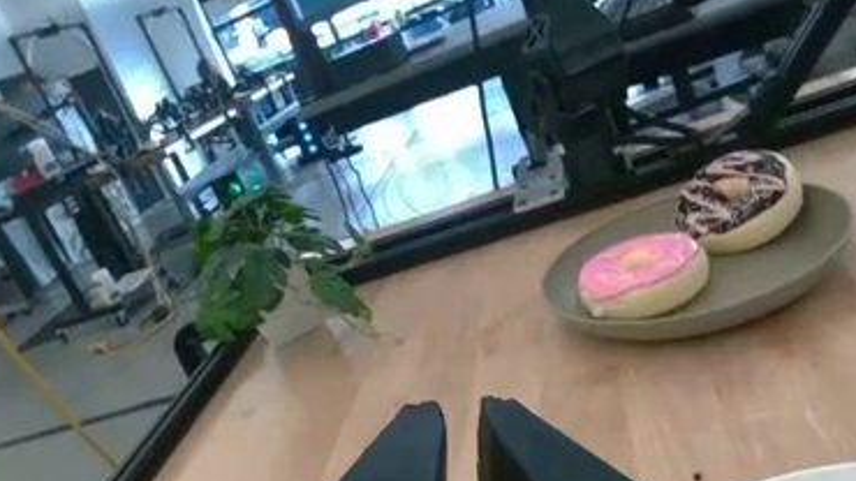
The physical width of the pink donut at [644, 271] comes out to 0.079 m.
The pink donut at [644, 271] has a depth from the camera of 0.468 m.
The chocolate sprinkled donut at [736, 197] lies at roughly 0.485 m from the camera.
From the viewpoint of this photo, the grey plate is 0.446 m away.
